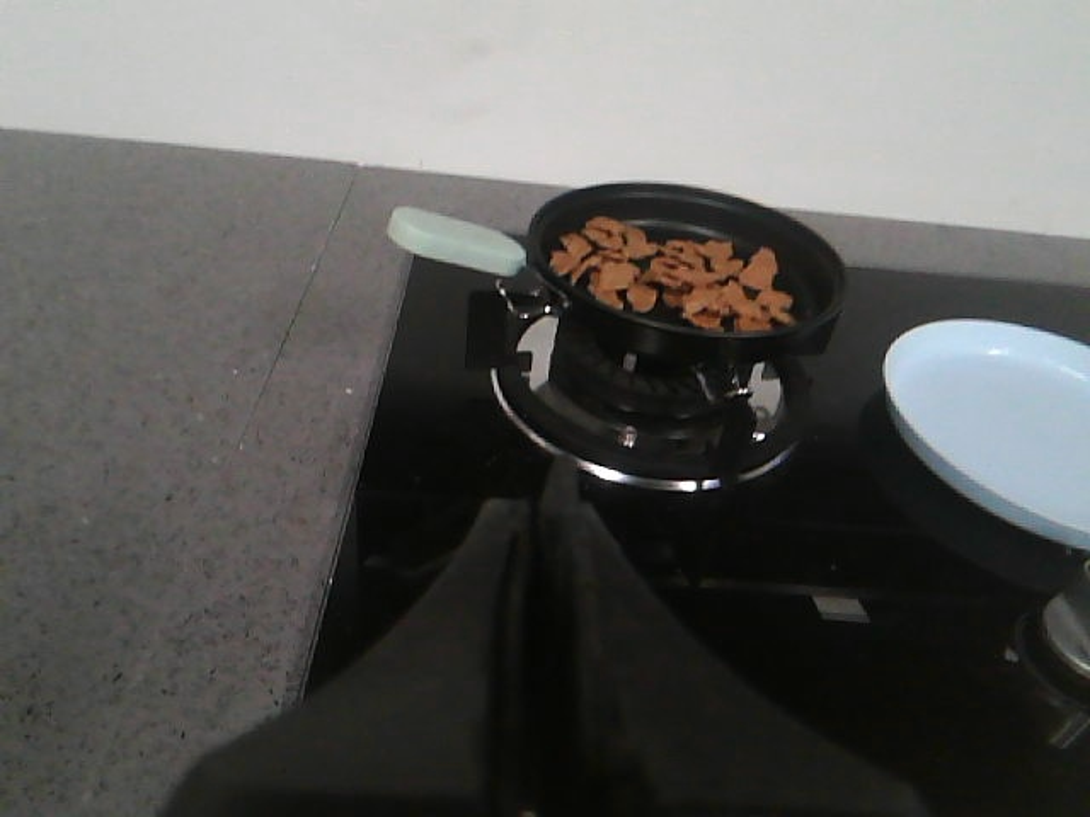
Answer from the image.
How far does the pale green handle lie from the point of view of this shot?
35.1 centimetres
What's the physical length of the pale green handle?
6.2 centimetres
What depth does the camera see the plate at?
48.2 centimetres
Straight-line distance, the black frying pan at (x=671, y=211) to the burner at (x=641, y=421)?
14.5 centimetres
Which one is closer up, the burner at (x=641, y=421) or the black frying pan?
The burner
